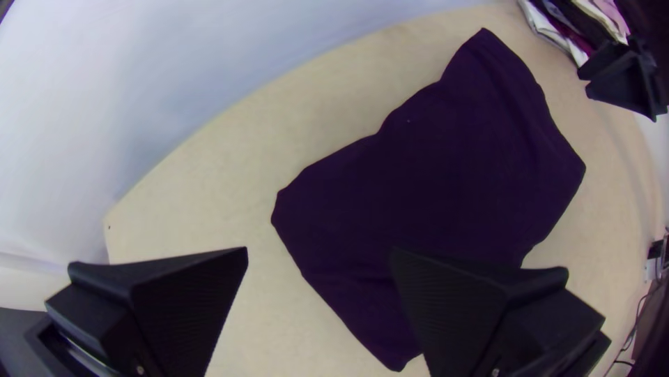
Which is further off, the dark cloth at pixel (433, 181) or the point at (231, 33)? Answer in a sentence. Answer: The farther one is the point at (231, 33).
Can you tell if the point at (309, 51) is closer to the camera than the point at (341, 123)? Answer: no
Depth reading at the point at (217, 24)? Tell me briefly. Answer: Somewhere near 9.6 inches.
